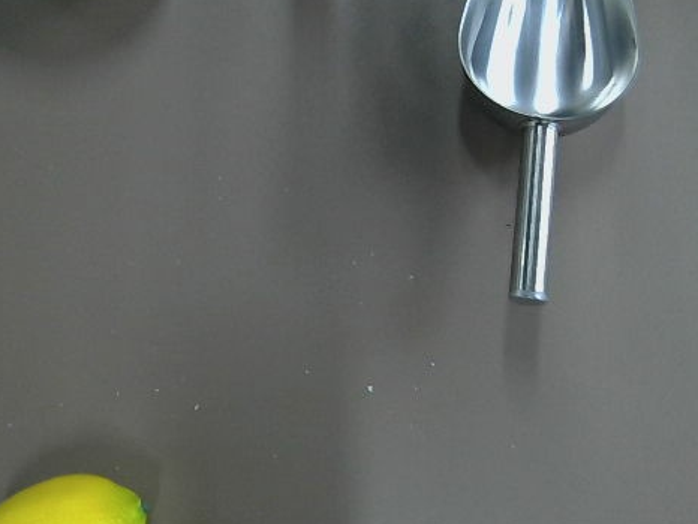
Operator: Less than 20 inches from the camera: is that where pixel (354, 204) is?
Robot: Yes
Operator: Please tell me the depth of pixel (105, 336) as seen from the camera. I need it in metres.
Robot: 0.404 metres
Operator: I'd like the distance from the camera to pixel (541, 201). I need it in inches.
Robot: 13.5 inches
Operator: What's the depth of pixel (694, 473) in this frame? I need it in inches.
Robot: 14.5 inches
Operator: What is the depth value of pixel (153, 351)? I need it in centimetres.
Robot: 40.1 centimetres
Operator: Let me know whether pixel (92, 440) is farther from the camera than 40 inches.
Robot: No
